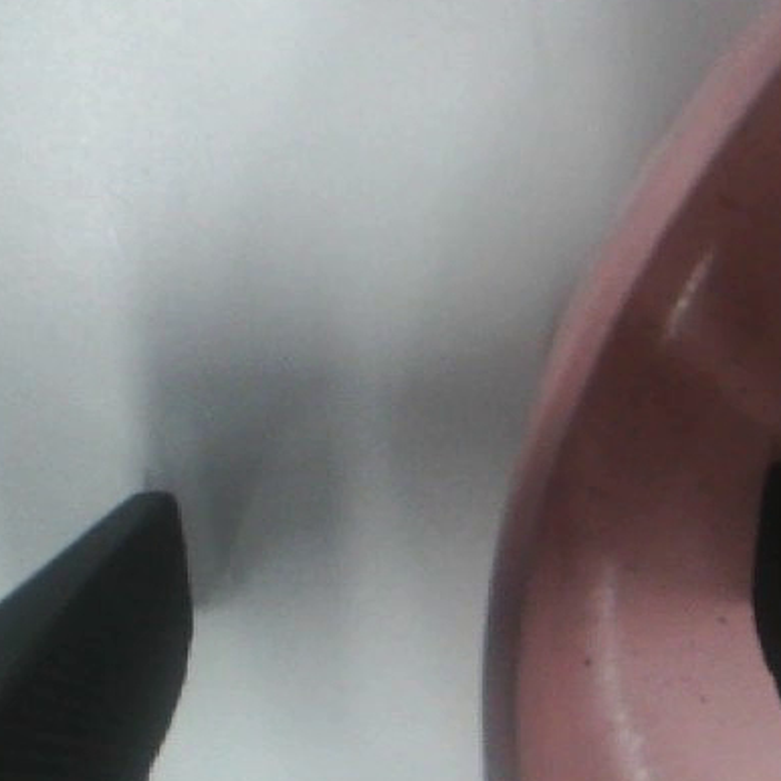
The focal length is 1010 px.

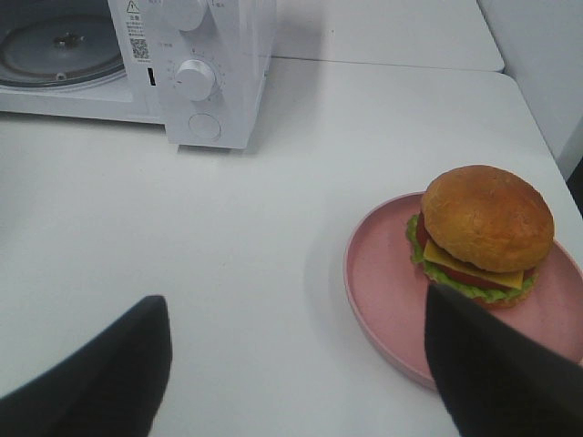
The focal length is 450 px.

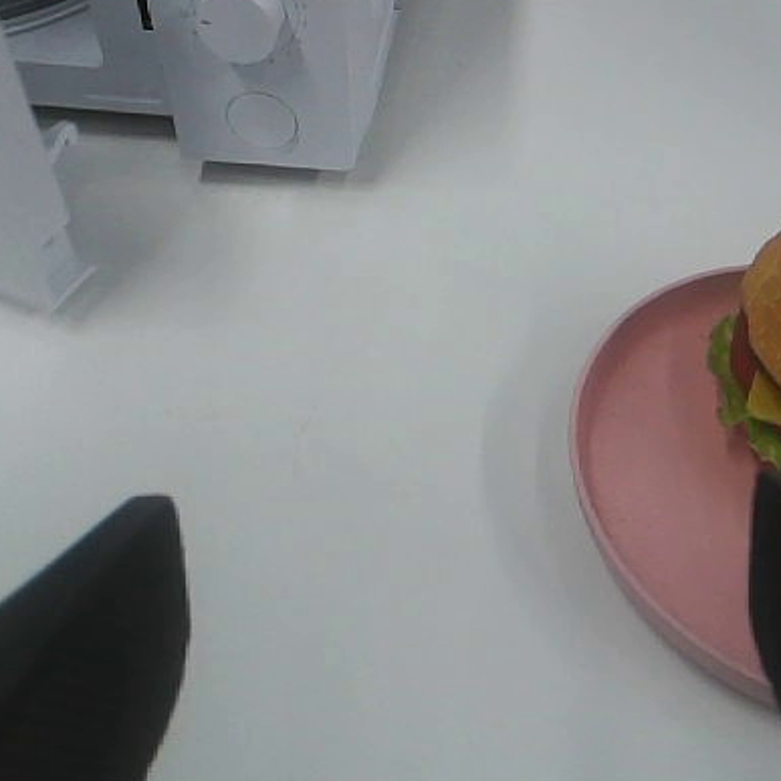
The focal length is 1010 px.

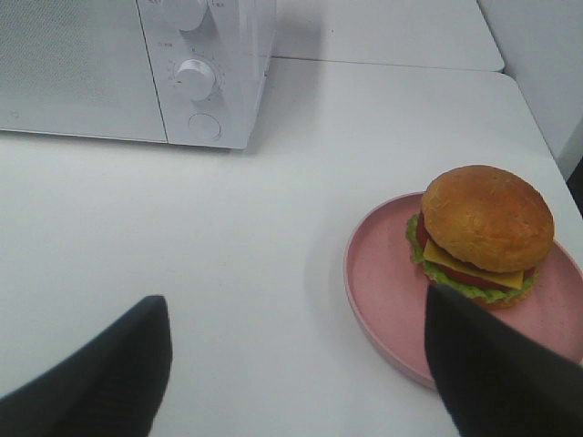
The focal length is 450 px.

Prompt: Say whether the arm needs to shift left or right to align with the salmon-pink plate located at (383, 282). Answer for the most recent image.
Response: right

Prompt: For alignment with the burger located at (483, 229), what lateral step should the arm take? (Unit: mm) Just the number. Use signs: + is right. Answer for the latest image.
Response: +148

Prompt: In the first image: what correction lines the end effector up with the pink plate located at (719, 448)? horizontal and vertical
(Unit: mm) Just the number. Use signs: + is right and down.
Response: [+26, -18]

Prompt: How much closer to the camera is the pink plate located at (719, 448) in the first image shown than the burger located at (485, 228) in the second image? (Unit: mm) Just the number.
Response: 237

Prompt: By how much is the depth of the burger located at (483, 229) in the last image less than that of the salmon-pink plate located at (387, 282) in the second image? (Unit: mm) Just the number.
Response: 63

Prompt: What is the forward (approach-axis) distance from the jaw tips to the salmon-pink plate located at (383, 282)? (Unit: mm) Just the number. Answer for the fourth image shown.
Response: 267

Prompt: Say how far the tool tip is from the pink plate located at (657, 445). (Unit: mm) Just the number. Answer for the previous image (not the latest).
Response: 320

